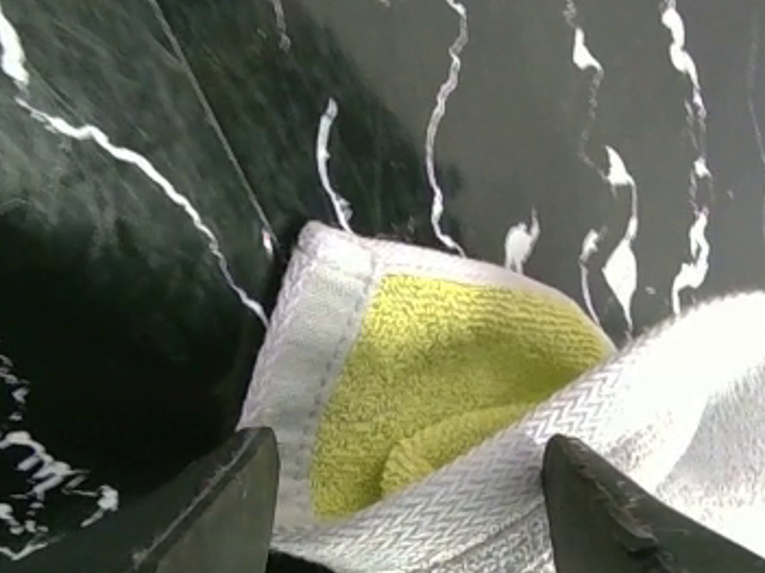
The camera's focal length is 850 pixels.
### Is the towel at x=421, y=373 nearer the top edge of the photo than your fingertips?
yes

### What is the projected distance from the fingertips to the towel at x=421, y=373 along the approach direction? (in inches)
1.0 inches

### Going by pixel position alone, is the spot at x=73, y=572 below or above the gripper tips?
below

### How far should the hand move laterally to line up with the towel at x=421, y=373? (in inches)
0.1 inches right

